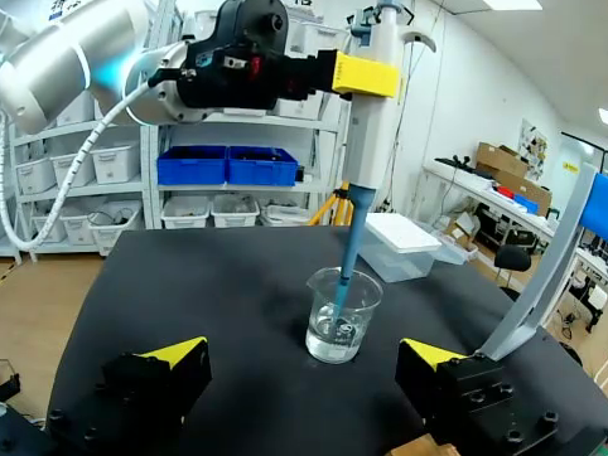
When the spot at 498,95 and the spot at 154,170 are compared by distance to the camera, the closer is the spot at 154,170.
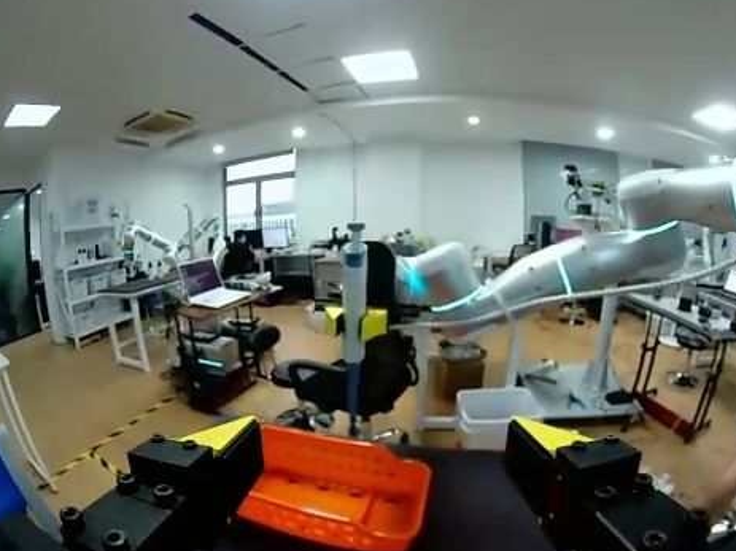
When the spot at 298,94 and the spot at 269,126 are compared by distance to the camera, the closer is the spot at 298,94.
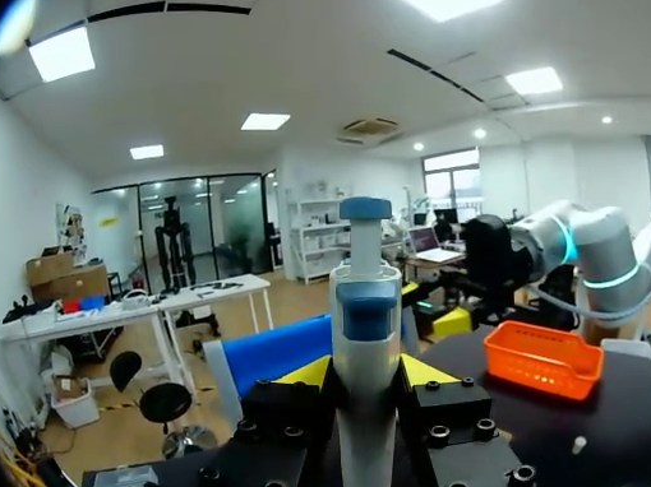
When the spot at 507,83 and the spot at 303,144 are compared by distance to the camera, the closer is the spot at 507,83.
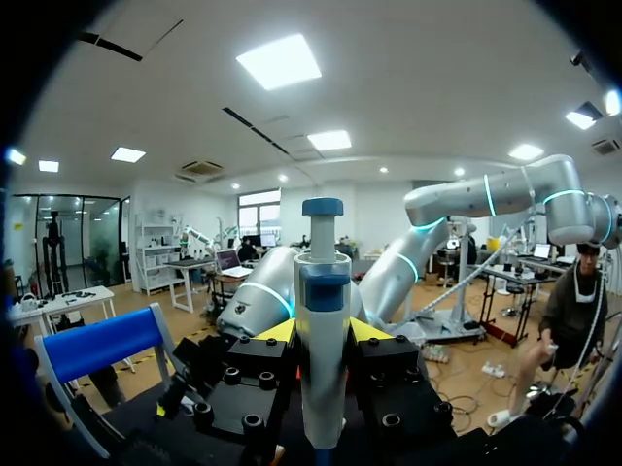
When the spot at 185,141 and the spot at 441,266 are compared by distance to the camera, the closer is the spot at 185,141.
